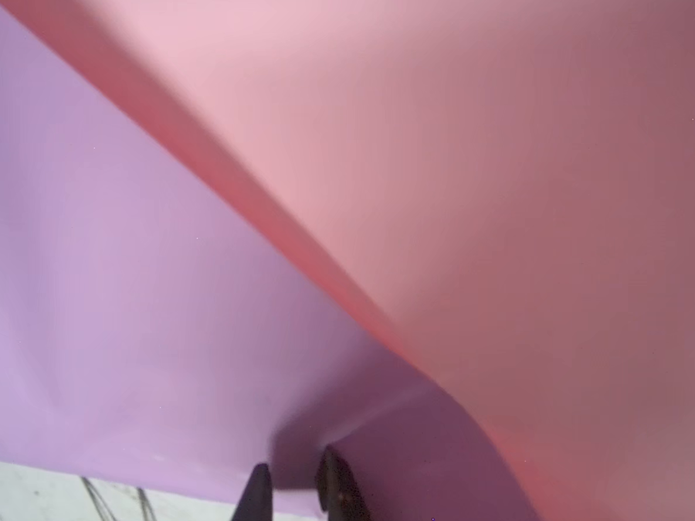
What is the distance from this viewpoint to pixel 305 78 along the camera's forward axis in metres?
0.07

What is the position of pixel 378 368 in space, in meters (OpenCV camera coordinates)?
(0.006, 0.021, 0.084)

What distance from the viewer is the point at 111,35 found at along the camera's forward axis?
0.07m

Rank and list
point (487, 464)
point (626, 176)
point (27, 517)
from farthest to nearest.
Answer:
point (27, 517) > point (487, 464) > point (626, 176)

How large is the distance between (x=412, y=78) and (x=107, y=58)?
0.184ft

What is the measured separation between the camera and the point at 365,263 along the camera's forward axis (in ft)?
0.25

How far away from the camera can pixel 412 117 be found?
0.221 ft

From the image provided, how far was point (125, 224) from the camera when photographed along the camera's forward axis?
0.08 metres

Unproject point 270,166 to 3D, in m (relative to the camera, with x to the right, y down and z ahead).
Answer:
(-0.015, -0.017, 0.073)

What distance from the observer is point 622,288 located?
0.07 meters

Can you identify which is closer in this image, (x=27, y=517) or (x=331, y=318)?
(x=331, y=318)

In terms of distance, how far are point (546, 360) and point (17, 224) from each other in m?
0.11

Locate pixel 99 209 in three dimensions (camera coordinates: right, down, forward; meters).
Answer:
(-0.053, -0.010, 0.078)

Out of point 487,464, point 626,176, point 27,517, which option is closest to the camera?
point 626,176

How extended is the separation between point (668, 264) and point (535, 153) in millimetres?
27

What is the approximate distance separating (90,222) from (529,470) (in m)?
0.10

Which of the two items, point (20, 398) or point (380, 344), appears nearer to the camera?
point (380, 344)

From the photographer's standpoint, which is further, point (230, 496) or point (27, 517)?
point (27, 517)

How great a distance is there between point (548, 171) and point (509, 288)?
0.065 feet

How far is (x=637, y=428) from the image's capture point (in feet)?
0.26

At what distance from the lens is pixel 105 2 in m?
0.07

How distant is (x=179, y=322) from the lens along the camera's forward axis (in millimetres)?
87

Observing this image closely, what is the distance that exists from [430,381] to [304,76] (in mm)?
60
